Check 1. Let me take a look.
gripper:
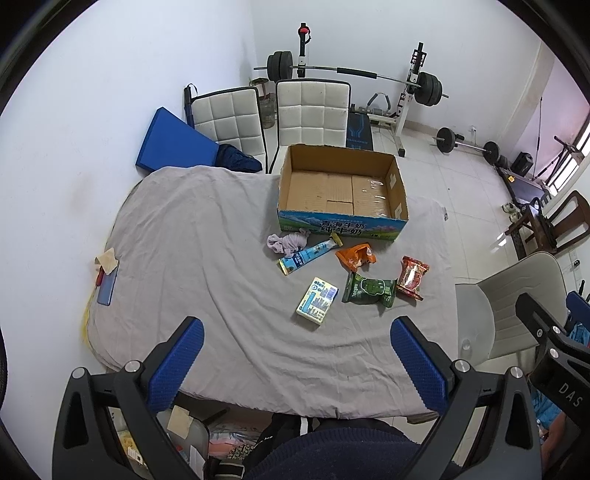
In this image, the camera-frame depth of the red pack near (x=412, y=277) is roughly 514 millimeters.
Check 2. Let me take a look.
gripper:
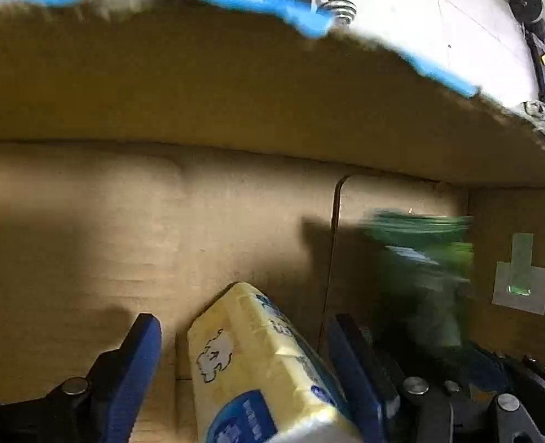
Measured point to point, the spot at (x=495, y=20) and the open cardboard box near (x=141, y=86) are 2285 millimeters apart.
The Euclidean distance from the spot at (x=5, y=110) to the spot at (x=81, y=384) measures 85 millimeters.
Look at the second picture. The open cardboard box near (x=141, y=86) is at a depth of 76 millimeters.
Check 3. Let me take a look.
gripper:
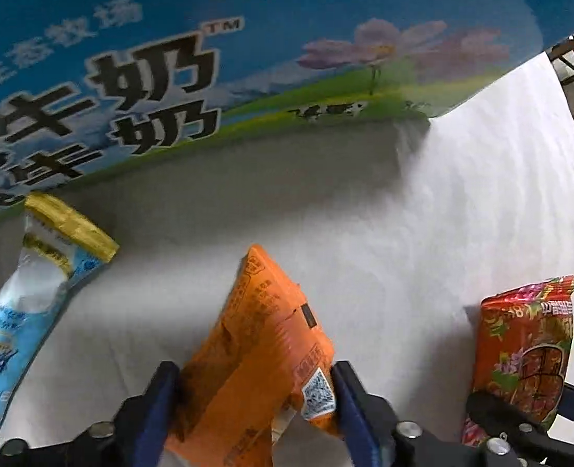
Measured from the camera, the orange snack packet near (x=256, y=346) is 89 millimeters away.
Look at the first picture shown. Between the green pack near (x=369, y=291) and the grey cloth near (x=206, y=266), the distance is 412 millimeters.
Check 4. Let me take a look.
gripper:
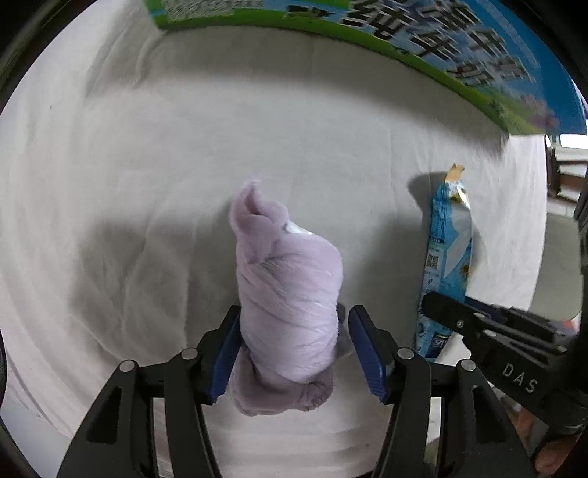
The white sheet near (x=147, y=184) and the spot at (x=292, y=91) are 71 millimeters apart.
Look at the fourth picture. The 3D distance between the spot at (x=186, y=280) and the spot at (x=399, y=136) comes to 116 millimeters.
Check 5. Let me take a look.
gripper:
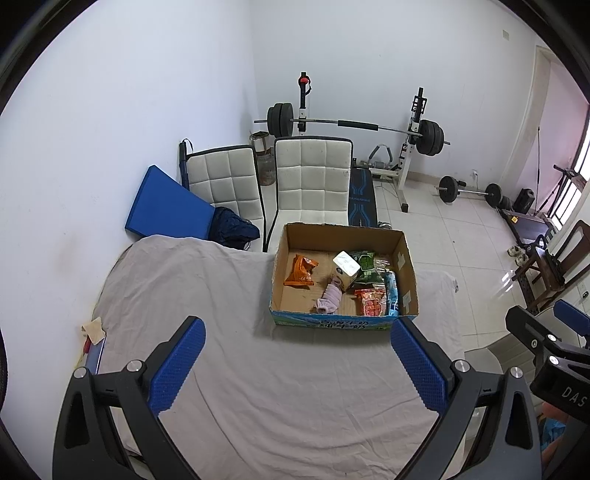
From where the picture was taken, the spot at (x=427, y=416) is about 349 millimeters away.
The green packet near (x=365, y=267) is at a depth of 561 millimeters.
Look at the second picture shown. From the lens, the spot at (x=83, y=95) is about 77 millimeters away.
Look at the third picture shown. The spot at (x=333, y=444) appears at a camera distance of 107 millimeters.
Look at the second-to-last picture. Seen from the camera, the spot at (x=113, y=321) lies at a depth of 79 millimeters.
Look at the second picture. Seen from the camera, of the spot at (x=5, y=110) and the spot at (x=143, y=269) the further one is the spot at (x=143, y=269).
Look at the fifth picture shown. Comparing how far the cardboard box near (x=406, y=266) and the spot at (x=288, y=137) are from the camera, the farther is the spot at (x=288, y=137).
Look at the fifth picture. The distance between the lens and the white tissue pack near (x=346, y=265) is 521 millimeters.
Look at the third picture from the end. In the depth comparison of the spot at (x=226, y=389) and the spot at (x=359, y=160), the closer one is the spot at (x=226, y=389).
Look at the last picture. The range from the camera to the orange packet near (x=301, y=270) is 567 millimeters.
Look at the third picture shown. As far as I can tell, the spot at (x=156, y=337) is 100 millimeters from the camera.
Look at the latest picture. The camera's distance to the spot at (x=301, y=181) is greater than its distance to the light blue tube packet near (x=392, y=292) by 587 millimeters.
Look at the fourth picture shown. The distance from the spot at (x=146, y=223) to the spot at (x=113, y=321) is 54 millimeters.
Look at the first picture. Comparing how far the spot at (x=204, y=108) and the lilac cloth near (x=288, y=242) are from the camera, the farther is the spot at (x=204, y=108).
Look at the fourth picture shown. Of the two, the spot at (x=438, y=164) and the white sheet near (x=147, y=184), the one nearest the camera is the white sheet near (x=147, y=184).
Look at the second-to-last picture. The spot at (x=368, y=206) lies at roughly 94 millimeters from the camera.
